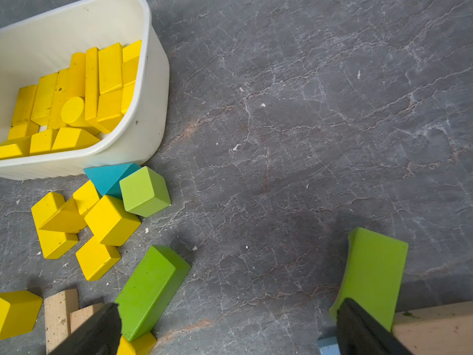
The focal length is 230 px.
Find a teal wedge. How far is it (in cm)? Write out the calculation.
Pixel: (110, 176)
Opposite edges: (112, 165), (116, 197)
Apparent size = sqrt((116 - 112)^2 + (197 - 165)^2) = 32 px
Real size ≈ 2.8 cm
Distance from the camera = focal length * real size / apparent size = 230 * 2.8 / 32 = 20.1 cm
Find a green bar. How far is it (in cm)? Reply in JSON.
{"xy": [151, 290], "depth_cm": 17.7}
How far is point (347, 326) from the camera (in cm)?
8.8
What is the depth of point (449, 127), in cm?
17.8
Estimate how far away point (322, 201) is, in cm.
18.8
